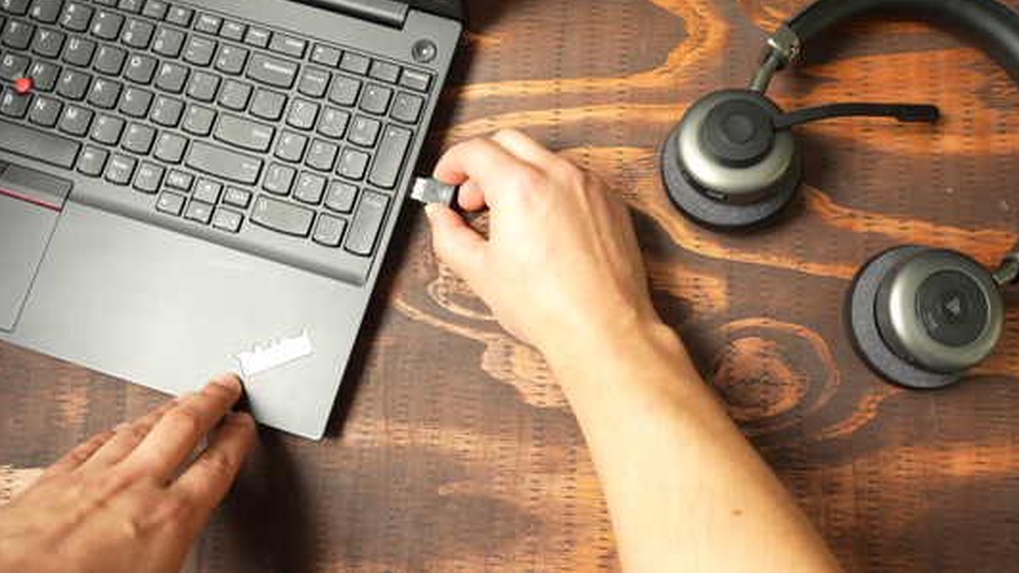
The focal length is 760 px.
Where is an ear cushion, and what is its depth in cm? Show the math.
Position in the image: (717, 209)
Opposite edges: (665, 186), (786, 206)
Apparent size = sqrt((786 - 665)^2 + (206 - 186)^2) = 123 px
Actual size: about 7.1 cm
Distance = focal length * actual size / apparent size = 760 * 7.1 / 123 = 43.9 cm
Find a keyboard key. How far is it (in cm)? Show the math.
Position in the image: (225, 163)
Opposite edges: (190, 154), (259, 173)
Apparent size = sqrt((259 - 190)^2 + (173 - 154)^2) = 72 px
Actual size: about 4.2 cm
Distance = focal length * actual size / apparent size = 760 * 4.2 / 72 = 44.3 cm
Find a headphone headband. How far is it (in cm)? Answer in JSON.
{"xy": [1012, 56], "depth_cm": 44.0}
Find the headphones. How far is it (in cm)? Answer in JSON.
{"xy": [899, 282], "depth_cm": 40.5}
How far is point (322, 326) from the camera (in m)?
0.44
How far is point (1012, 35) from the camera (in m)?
0.43
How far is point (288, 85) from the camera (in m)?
0.45
